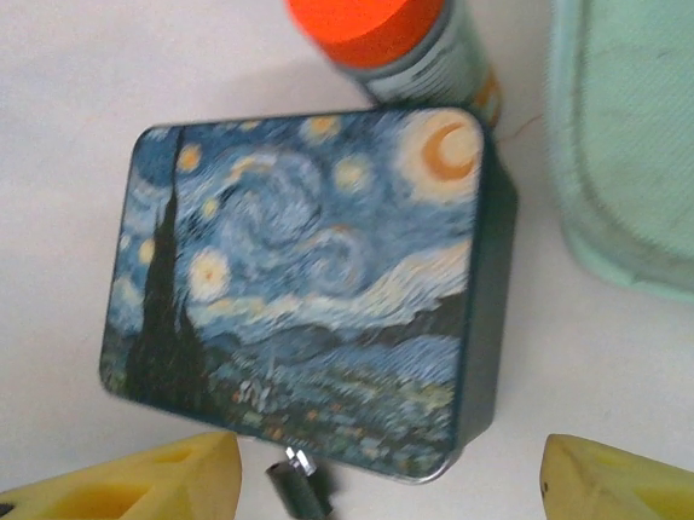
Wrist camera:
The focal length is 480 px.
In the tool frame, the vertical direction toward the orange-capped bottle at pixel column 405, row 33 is up.
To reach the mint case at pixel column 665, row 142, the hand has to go right.
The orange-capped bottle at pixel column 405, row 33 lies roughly 0.122 m from the fingertips.
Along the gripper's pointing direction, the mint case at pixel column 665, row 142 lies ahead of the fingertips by 0.055 m.
